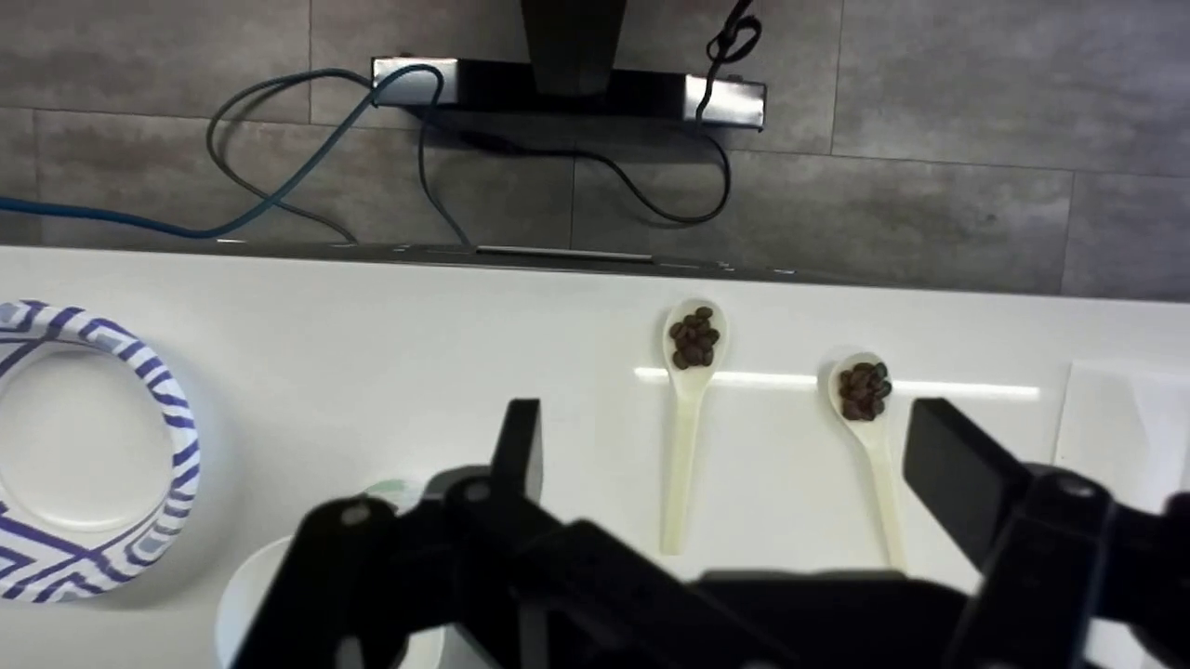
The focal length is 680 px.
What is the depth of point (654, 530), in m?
0.390
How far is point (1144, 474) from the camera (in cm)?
39.7
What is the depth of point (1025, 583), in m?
0.087
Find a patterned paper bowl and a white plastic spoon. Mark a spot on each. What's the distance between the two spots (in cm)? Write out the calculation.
Patterned paper bowl: at (85, 537), depth ≈ 36.6 cm
White plastic spoon: at (688, 379), depth ≈ 37.8 cm
Gap in the image plane ≈ 33.6 cm
Depth gap = 37.8 − 36.6 = 1.2 cm
Straight-line distance = √(gap in the image plane² + depth gap²) = √(33.6² + 1.2²) = 33.6 cm
